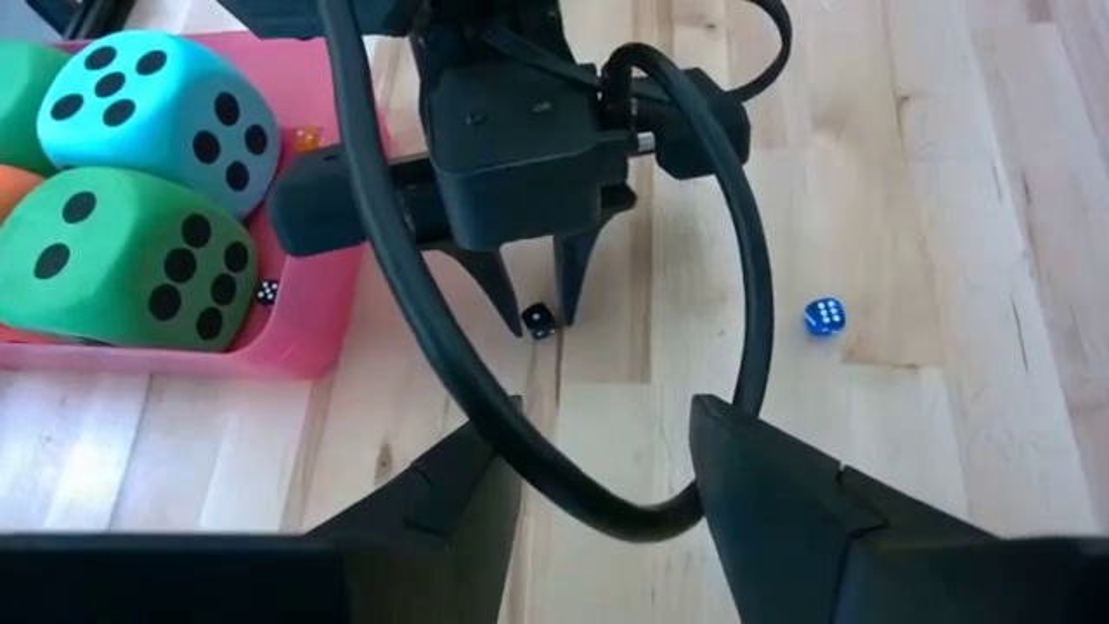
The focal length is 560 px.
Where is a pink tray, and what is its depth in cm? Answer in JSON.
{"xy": [305, 338], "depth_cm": 26.3}
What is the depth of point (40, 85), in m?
0.293
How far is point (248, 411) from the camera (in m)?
0.294
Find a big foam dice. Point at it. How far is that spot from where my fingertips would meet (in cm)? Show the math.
Where the fingertips would meet: pixel (611, 416), depth ≈ 11.0 cm
Big foam dice: pixel (120, 260), depth ≈ 23.9 cm
Ahead = object depth - fingertip depth = 23.9 - 11.0 = 12.9 cm
Right of the fingertips ≈ -19.9 cm
Down from the fingertips ≈ -4.4 cm
Straight-line distance = sqrt(ahead^2 + right^2 + down^2) = sqrt(12.9^2 + (-19.9)^2 + (-4.4)^2) = 24.1 cm
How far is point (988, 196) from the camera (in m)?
0.279
